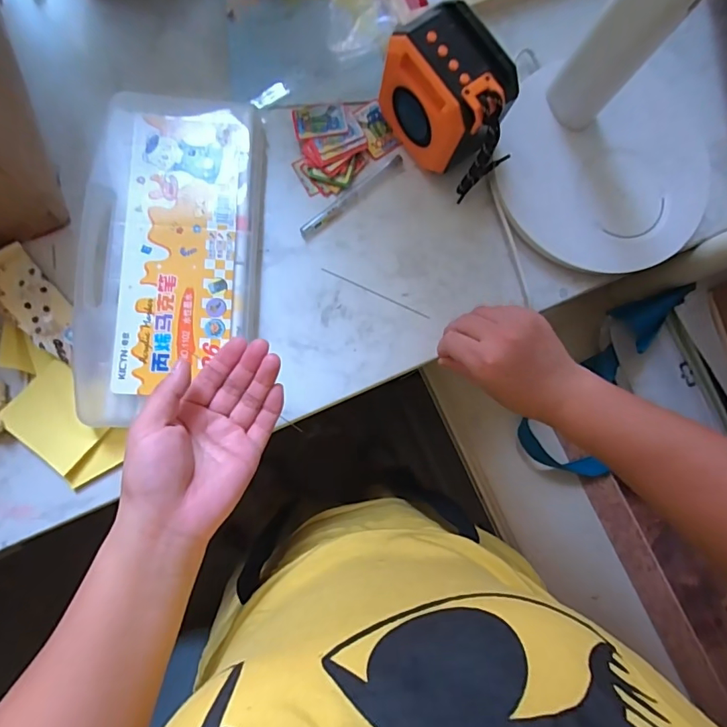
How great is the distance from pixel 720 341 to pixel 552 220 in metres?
0.263

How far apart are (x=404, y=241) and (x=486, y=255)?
0.260 feet

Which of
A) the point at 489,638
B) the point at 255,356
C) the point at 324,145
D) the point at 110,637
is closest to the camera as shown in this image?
the point at 489,638

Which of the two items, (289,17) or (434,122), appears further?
(289,17)

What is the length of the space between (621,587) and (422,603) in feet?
1.506

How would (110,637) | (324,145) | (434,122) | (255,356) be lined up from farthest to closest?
(324,145) → (434,122) → (255,356) → (110,637)

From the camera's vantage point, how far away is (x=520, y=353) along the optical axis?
0.352 metres

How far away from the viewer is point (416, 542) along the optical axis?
36.9 centimetres

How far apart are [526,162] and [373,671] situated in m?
0.429

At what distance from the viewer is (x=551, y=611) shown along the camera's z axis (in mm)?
235

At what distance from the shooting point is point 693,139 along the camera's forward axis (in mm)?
463

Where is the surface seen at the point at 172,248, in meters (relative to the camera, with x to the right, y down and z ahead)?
(-0.160, -0.097, 0.390)

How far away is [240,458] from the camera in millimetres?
326

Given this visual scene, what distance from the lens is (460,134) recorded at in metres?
0.374

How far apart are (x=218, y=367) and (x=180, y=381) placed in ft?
0.110

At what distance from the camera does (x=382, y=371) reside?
42.8 centimetres

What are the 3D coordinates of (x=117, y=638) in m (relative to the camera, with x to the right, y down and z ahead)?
(-0.139, 0.155, 0.265)

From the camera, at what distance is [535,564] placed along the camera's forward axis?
58.2 centimetres

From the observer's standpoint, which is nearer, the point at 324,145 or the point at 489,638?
the point at 489,638

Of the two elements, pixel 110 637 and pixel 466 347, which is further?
pixel 466 347

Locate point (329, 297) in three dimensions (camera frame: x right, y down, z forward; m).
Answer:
(-0.031, -0.061, 0.430)

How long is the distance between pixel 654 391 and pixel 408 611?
478 mm

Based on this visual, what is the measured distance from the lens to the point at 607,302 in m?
0.604
